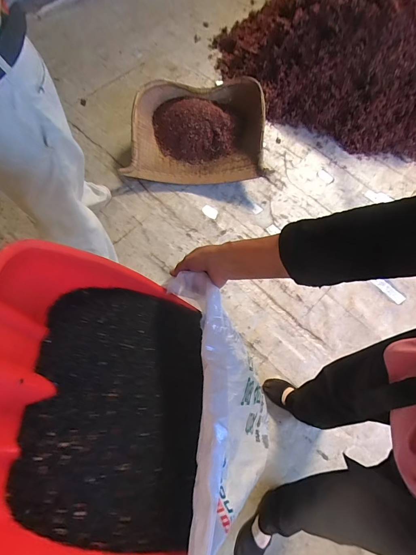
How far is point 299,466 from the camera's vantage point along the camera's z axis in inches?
41.84

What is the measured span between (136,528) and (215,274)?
1.171 feet

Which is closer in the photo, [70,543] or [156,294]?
[70,543]

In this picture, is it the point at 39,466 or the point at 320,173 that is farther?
the point at 320,173

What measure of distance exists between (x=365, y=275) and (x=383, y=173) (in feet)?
5.208

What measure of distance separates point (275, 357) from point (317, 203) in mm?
811

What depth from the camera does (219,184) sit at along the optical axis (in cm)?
157.3

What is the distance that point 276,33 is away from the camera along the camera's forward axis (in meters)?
1.767

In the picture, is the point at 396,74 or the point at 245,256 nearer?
the point at 245,256

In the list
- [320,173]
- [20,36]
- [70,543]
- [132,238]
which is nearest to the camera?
[70,543]

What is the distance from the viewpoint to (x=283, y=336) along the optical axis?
1.268m

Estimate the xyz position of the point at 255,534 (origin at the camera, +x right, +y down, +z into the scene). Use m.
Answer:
(0.141, 0.766, 0.916)

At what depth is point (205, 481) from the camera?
40.6cm

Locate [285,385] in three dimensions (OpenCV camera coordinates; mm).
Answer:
(294, 412, 1169)

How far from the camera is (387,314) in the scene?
1.297m

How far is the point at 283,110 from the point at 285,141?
0.210m

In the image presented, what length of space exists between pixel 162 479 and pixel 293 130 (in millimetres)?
1849

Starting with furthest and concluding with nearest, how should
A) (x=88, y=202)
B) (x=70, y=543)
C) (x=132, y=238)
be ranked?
(x=132, y=238), (x=88, y=202), (x=70, y=543)

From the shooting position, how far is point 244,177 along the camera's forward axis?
1.541 m

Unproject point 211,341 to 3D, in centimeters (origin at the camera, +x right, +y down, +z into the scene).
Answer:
(0.6, 9.9, 47.8)

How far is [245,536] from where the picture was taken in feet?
2.996

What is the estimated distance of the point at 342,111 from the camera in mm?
1784

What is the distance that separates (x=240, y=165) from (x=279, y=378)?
101.5 centimetres
